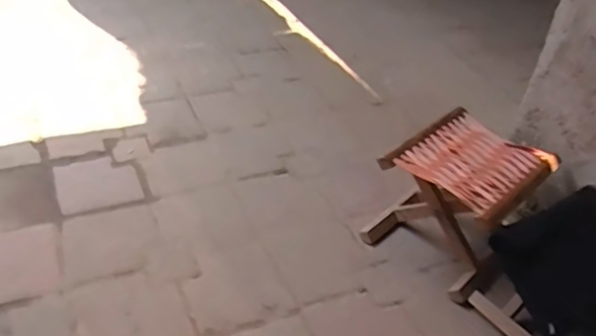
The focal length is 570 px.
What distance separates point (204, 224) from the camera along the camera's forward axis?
4.243ft

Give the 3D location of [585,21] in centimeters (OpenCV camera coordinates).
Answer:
(59.3, -30.2, 117.4)

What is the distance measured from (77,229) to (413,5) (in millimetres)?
1851

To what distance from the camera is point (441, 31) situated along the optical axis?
2338mm

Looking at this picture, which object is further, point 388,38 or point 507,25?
point 507,25

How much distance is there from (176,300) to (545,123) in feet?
2.991

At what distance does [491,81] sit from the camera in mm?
2046

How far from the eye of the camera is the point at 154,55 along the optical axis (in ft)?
6.315

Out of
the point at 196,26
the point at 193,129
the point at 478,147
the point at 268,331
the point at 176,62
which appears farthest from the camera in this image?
the point at 196,26

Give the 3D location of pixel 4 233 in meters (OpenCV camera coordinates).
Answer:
(-0.622, 0.139, 1.207)

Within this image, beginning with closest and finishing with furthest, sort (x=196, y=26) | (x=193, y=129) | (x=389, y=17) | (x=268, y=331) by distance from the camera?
(x=268, y=331), (x=193, y=129), (x=196, y=26), (x=389, y=17)

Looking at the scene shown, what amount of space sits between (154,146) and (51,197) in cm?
30.0

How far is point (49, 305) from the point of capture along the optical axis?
106.3 cm

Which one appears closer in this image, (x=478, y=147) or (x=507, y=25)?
(x=478, y=147)

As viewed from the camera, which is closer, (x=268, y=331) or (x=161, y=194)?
(x=268, y=331)

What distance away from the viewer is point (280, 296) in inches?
44.68

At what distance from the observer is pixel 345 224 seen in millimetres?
1342

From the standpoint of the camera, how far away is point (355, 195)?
4.806ft

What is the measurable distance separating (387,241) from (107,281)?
2.007ft

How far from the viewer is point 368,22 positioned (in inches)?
92.25

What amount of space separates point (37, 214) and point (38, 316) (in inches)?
11.83

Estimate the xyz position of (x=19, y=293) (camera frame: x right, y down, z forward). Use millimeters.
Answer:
(-541, 242, 1106)

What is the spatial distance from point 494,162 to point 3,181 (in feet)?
3.732
